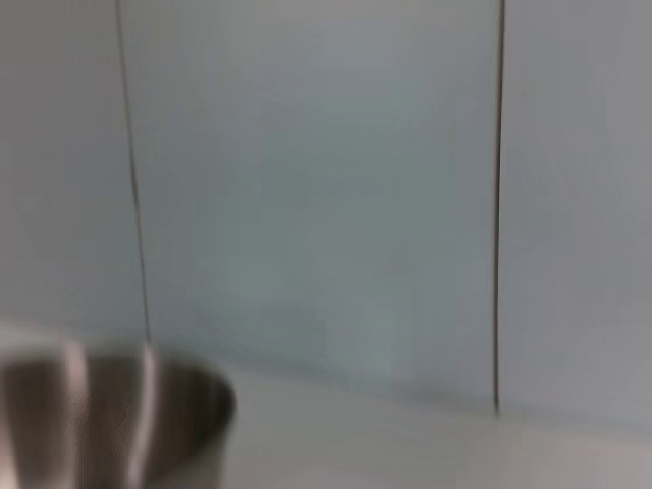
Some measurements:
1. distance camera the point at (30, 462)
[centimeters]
39.5 centimeters
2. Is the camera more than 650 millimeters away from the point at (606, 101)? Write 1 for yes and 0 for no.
0
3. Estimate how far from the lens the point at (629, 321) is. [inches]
18.2 inches
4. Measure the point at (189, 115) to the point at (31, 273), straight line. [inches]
13.5 inches
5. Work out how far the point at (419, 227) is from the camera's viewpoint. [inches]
20.9 inches
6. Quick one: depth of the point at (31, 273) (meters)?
0.805 meters
